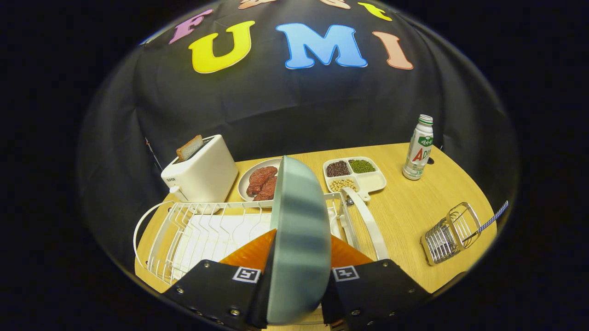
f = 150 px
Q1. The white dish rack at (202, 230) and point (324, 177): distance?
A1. about 34.7 centimeters

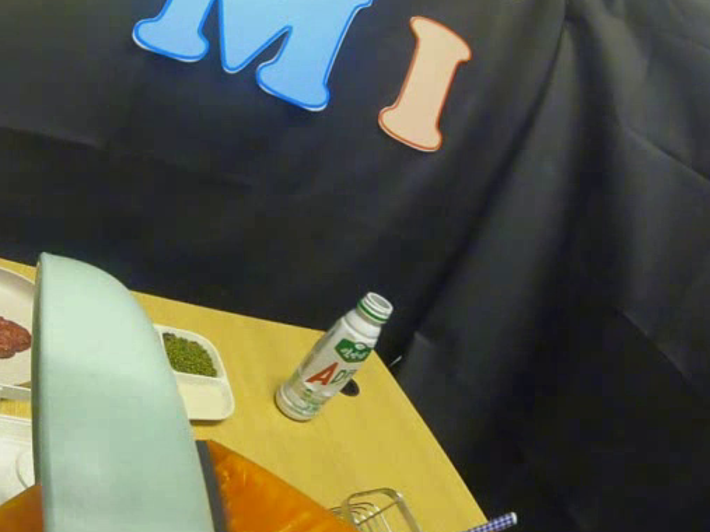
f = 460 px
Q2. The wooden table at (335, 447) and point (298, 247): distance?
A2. about 43.8 centimeters

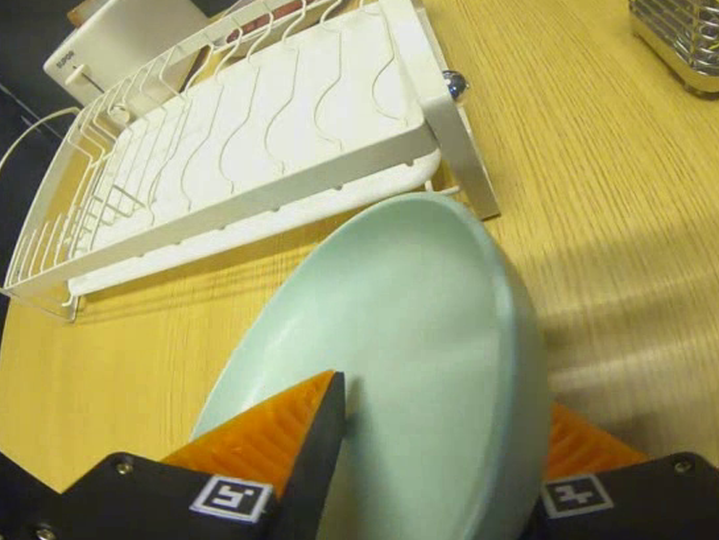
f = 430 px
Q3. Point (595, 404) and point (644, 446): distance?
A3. about 3.0 centimeters

